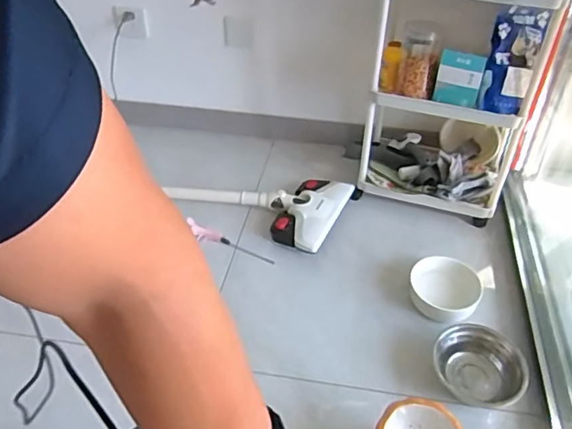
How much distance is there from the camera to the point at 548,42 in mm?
1135

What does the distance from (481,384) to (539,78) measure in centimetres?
66.3

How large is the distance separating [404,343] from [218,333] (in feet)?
2.88

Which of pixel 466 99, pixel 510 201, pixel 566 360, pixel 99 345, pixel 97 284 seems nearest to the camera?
pixel 97 284

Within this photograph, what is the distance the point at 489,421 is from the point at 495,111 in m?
0.64

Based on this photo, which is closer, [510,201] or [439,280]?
[439,280]

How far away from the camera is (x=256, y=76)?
1581mm

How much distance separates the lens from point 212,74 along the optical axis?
1.60m

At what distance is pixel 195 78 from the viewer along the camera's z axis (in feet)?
5.30

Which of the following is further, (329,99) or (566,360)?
(329,99)

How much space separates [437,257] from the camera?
121.3cm

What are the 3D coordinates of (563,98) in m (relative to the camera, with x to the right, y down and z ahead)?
(0.646, -0.269, 1.192)

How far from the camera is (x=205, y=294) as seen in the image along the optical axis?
0.930 ft

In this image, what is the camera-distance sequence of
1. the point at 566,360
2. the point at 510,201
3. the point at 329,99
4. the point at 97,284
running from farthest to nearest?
1. the point at 329,99
2. the point at 510,201
3. the point at 566,360
4. the point at 97,284

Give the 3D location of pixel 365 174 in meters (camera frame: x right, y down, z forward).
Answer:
(0.215, -0.109, 1.415)

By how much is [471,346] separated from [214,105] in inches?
40.28

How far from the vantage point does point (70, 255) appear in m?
0.23

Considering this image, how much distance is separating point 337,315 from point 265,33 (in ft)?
2.70

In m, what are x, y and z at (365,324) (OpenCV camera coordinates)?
(0.173, 0.235, 1.142)

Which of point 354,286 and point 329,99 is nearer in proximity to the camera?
point 354,286

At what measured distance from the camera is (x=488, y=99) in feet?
3.76

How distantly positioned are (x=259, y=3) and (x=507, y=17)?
658 millimetres

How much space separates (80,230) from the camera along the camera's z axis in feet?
0.74
